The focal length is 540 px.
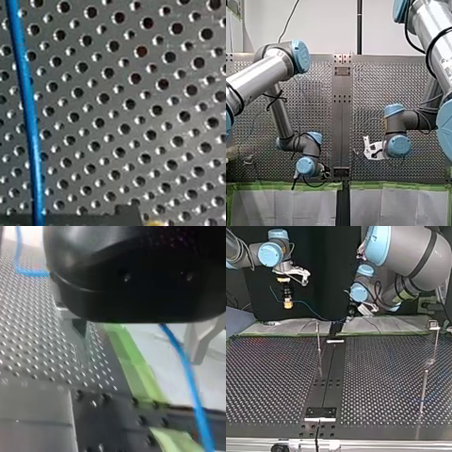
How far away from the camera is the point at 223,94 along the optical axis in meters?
0.40

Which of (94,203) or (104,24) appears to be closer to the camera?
(104,24)

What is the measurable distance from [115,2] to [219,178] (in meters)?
0.15

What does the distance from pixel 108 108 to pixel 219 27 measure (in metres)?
0.10

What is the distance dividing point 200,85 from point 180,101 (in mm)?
18

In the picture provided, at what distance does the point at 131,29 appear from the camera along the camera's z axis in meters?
0.39

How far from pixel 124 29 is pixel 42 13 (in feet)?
0.20

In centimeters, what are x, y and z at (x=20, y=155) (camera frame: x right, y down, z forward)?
(-7.6, 3.4, 43.7)

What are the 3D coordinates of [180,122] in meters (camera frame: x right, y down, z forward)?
(0.049, 0.008, 0.405)

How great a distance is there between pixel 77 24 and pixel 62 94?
54mm

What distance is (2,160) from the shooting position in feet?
1.45

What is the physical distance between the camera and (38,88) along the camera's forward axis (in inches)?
16.34

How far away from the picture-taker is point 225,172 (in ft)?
1.35

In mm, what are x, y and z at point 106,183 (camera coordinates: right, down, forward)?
(-5, 57, 432)

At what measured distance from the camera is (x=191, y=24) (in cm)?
38.1

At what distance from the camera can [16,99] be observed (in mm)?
421

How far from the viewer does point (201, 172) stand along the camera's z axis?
41.9 cm

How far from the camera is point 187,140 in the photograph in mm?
408

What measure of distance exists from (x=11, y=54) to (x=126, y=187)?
139 mm

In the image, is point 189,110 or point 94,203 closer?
point 189,110
